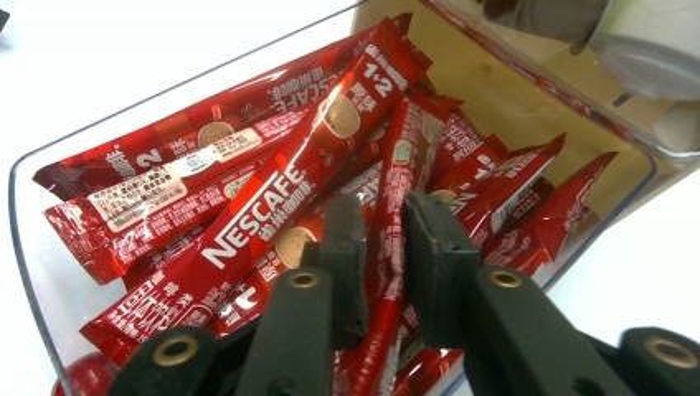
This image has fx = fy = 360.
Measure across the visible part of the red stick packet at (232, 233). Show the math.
Actual size ≈ 14.8 cm
Edge pixels: (111, 359), (414, 48)
Apparent size = √((414 − 111)² + (359 − 48)²) = 434 px
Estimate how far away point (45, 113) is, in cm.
18.4
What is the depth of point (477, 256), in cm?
7.4
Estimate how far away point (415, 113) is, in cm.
12.9
